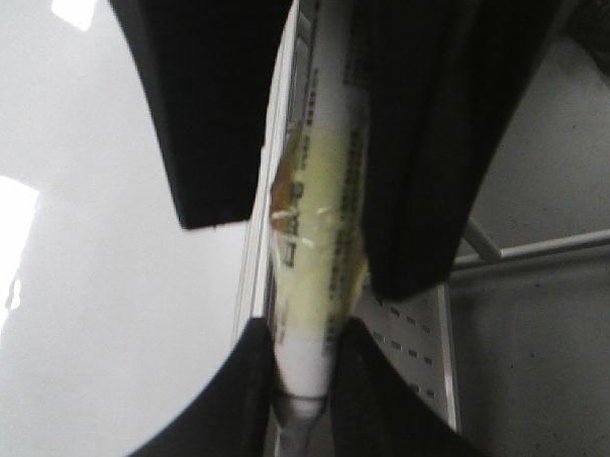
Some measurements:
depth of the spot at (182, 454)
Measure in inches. approx. 2.5 inches
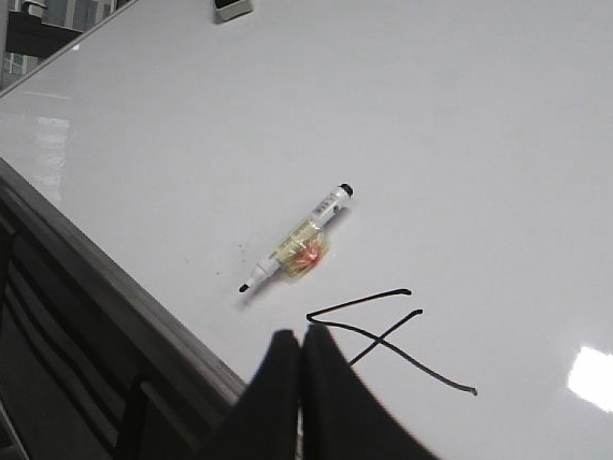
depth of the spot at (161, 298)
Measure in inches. approx. 18.5 inches
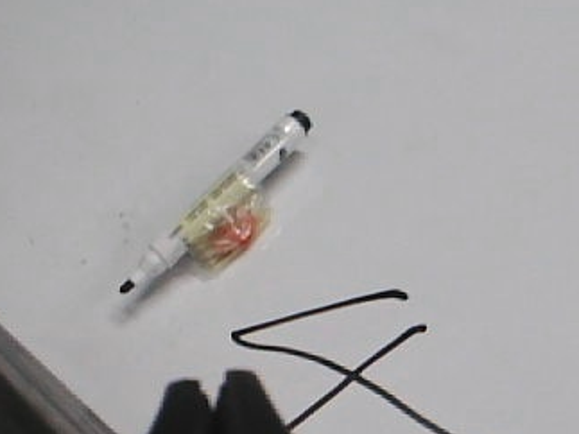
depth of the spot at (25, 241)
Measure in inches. approx. 18.9 inches
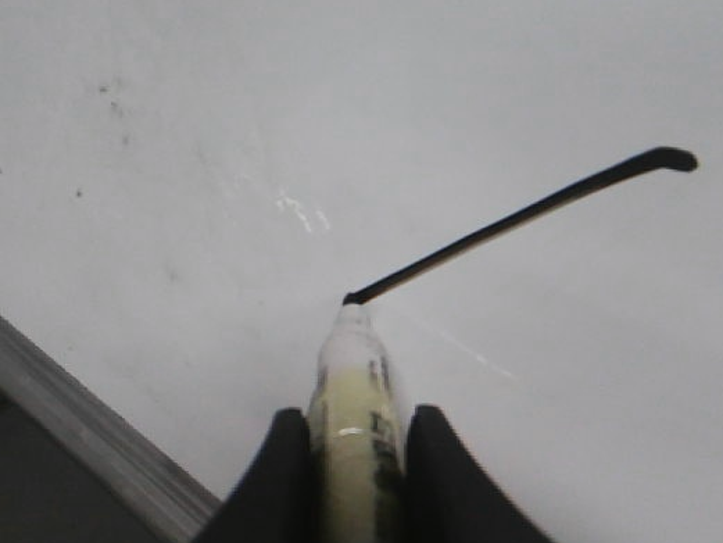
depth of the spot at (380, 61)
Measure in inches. approx. 6.7 inches
